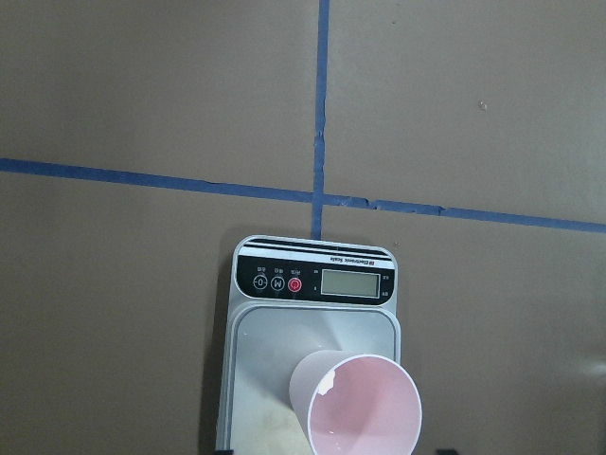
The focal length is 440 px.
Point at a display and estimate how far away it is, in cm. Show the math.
Position in the image: (337, 282)
Edges: (322, 281), (378, 285)
Size in pixels = √((378 − 322)² + (285 − 281)²) = 56 px
Real size ≈ 5.2 cm
Distance from the camera = focal length × real size / size in pixels = 440 × 5.2 / 56 = 40.9 cm
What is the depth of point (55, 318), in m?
0.340
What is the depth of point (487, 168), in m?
0.461
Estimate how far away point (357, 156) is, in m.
0.420
